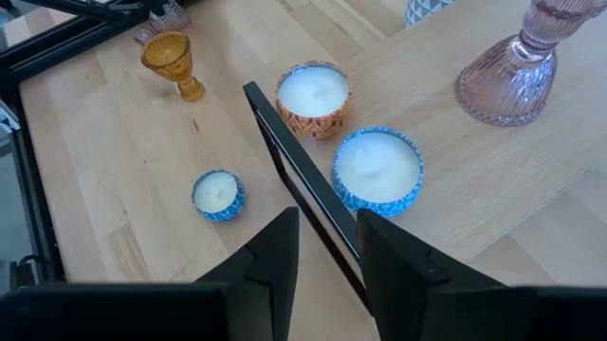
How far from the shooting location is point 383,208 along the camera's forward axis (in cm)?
19.9

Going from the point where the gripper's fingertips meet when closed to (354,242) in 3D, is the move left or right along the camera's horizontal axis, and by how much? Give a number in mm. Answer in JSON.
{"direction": "right", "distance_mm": 21}

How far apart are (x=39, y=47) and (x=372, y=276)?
0.726m

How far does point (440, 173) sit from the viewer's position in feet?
0.774

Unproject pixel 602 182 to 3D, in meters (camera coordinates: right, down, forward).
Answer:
(0.357, 0.016, 0.363)

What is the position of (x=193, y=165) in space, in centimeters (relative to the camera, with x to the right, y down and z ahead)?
(-15.3, -0.5, 43.3)

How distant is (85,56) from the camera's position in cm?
55.6

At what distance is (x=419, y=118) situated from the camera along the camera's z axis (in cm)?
25.9

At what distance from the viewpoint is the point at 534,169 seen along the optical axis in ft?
0.753

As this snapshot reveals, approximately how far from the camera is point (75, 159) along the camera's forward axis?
460 millimetres

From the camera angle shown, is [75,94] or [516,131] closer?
[516,131]

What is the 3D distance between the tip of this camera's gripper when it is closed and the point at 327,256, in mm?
266

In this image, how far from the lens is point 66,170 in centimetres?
45.4

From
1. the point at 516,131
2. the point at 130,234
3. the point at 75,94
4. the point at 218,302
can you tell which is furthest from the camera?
the point at 75,94

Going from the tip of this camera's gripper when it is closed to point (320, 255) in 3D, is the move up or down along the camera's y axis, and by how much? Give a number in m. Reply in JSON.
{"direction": "down", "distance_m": 0.083}

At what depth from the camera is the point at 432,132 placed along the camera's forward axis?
0.252 meters

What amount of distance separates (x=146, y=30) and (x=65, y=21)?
0.181 m

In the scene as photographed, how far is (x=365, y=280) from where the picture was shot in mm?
94

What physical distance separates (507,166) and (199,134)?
1.255ft

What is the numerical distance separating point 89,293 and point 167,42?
0.452 metres

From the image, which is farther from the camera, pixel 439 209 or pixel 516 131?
pixel 516 131

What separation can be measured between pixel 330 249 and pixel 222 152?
203 millimetres

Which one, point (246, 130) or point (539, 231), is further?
point (246, 130)

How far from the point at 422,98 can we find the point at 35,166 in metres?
0.552

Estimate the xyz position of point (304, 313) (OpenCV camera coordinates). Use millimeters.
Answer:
(3, 158, 338)

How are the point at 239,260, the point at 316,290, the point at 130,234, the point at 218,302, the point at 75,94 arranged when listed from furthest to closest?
the point at 75,94 → the point at 130,234 → the point at 316,290 → the point at 239,260 → the point at 218,302

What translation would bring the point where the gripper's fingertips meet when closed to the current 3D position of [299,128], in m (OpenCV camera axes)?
(-0.013, -0.050, 0.127)
